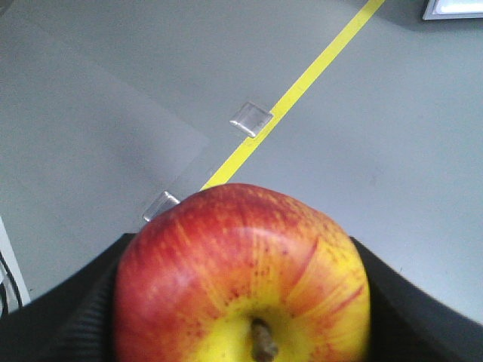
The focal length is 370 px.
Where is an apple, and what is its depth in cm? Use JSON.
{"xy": [242, 274], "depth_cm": 8.8}
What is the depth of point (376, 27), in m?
1.467
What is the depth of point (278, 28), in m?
1.539
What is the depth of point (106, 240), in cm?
121.9
